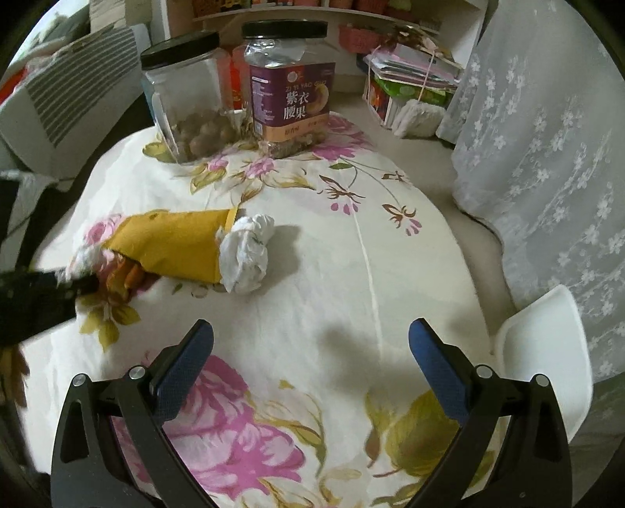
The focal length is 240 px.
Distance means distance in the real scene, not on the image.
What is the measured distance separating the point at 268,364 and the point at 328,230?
0.413 ft

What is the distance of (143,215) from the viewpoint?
0.198 m

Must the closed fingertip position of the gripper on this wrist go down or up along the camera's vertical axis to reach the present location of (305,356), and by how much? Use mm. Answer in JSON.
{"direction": "down", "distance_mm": 36}

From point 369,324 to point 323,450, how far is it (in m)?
0.103

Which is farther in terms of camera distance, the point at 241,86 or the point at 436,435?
the point at 241,86

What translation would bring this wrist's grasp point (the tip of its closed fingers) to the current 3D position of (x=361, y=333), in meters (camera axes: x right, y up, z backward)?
(0.036, -0.023, -0.044)

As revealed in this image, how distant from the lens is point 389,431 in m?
0.134

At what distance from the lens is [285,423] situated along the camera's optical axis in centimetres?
13.6

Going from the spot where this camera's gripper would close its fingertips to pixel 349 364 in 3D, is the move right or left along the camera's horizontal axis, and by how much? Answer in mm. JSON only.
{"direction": "right", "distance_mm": 25}

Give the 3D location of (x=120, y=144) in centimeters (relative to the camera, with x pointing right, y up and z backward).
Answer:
(-34.5, 19.7, -29.2)

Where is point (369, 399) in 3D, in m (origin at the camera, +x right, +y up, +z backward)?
(0.040, -0.103, -0.147)

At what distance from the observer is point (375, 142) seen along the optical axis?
743mm

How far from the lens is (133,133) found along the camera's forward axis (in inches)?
22.57

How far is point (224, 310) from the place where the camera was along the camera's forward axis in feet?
0.577

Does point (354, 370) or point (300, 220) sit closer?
point (354, 370)

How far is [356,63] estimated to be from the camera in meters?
0.836

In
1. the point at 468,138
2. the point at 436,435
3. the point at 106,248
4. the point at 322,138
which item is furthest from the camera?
the point at 468,138

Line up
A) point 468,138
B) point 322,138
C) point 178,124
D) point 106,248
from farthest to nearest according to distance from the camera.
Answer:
point 468,138 → point 322,138 → point 178,124 → point 106,248

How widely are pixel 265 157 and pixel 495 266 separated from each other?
0.599 m

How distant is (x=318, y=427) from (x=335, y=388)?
0.104ft

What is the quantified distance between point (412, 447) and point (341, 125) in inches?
15.46

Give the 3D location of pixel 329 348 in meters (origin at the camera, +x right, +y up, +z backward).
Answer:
(0.012, -0.068, -0.166)

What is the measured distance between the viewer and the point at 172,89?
0.560 ft

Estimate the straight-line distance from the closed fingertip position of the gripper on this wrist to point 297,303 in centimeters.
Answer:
5.5

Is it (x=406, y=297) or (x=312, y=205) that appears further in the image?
(x=312, y=205)

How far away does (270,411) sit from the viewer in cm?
14.0

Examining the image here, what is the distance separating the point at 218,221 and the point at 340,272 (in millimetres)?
118
